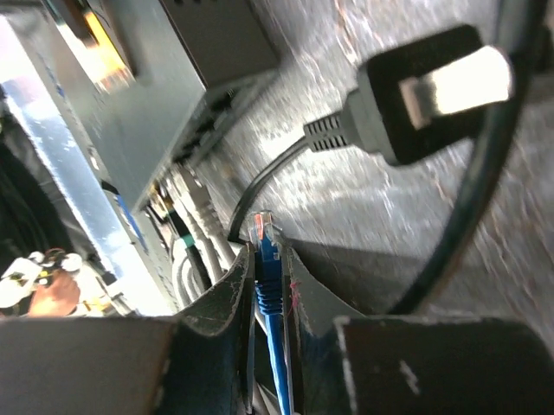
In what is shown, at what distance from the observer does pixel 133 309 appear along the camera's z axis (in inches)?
30.20

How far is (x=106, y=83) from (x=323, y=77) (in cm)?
7.1

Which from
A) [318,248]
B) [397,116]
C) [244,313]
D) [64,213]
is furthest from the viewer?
[64,213]

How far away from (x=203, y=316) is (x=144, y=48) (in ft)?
0.253

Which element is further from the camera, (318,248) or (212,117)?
(318,248)

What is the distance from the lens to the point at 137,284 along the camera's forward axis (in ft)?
1.814

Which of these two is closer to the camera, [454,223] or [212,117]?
[454,223]

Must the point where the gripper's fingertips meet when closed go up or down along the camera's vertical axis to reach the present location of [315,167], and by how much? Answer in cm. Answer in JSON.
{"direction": "up", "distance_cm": 3.5}

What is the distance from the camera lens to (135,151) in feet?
0.485

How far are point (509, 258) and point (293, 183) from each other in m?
0.072

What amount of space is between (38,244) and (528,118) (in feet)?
3.117

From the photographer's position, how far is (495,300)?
0.088m

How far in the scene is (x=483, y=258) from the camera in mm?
85

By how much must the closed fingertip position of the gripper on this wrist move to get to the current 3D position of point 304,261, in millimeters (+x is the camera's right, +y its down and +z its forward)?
(15, 3, 0)

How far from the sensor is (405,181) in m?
0.092

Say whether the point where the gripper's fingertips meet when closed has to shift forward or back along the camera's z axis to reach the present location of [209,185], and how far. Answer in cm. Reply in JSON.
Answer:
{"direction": "forward", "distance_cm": 3.5}

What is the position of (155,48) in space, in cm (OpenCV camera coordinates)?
(-3.3, -4.4, 9.3)

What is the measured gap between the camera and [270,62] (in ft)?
0.318

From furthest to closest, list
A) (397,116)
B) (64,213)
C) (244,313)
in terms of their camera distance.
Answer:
(64,213) → (244,313) → (397,116)

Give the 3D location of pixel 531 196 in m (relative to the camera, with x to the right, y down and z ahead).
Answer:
(0.054, -0.002, 0.071)

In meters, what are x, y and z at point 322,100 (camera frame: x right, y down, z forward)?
(0.014, -0.032, 0.099)

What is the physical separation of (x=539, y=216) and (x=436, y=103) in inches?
1.39

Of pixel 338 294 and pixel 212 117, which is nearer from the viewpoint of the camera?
pixel 212 117

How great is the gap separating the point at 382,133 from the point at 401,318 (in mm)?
41

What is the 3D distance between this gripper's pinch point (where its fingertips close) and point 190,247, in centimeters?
6.1

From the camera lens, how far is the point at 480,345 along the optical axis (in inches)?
1.27

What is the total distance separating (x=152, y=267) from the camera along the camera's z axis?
1.258ft
